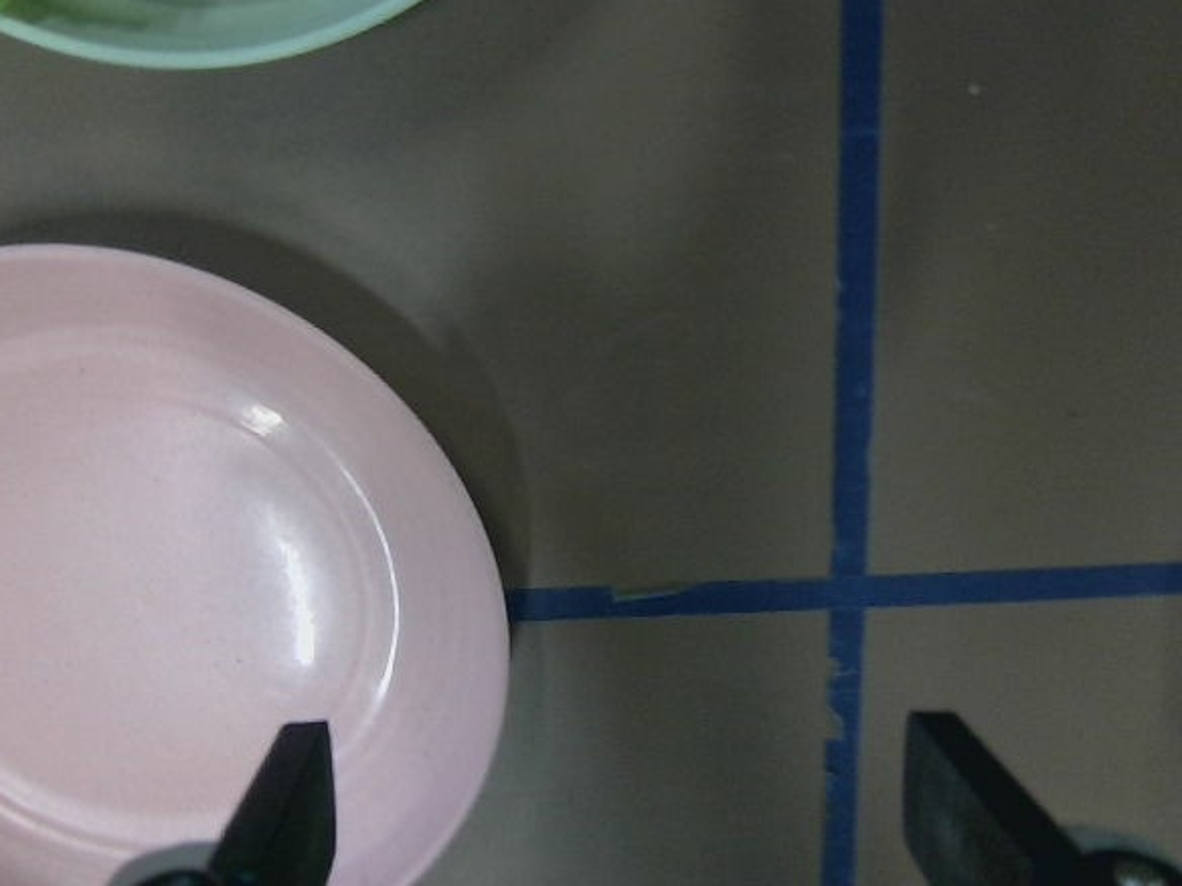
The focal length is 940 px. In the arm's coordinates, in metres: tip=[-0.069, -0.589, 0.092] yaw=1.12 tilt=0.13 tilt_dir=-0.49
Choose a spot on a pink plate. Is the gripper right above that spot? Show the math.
Pink plate: at (177, 533)
Going straight down, the gripper lands at: (589, 534)
Error right in the picture ~ -0.109 m
Error up in the picture ~ 0.005 m
Picture right, in the arm's axes = (cos(yaw), sin(yaw)) = (cos(1.12), sin(1.12)) = (0.436, 0.900)
Picture up, in the arm's axes = (-sin(yaw), cos(yaw)) = (-0.900, 0.436)
Move = error right * picture right + error up * picture up = -0.109 * (0.436, 0.900) + 0.005 * (-0.900, 0.436) = (-0.052, -0.096) m
Target = tip + move = (-0.069, -0.589) + (-0.052, -0.096) = (-0.121, -0.685) m
Distance to move = sqrt((-0.052)**2 + (-0.096)**2) = 0.109 m
Lined up (within 0.02 m)? 0.109 >= 0.02, so no
